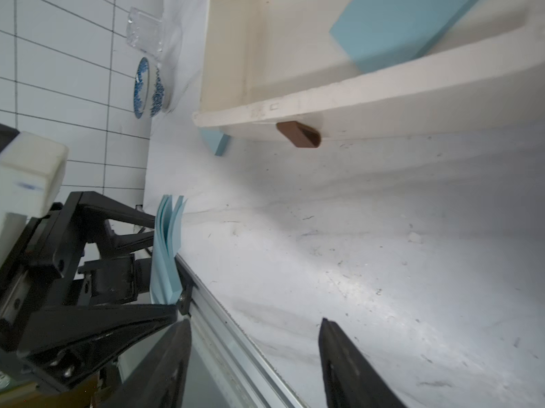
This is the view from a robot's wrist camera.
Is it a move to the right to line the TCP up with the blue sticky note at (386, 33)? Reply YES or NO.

YES

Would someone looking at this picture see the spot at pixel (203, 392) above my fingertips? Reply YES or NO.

NO.

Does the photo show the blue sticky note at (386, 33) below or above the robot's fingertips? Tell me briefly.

In the photo, the blue sticky note at (386, 33) is above the robot's fingertips.

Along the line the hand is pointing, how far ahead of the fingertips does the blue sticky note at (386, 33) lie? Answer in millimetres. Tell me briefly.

Still 135 millimeters.

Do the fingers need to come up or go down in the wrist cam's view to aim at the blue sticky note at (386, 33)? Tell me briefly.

In the picture, up.

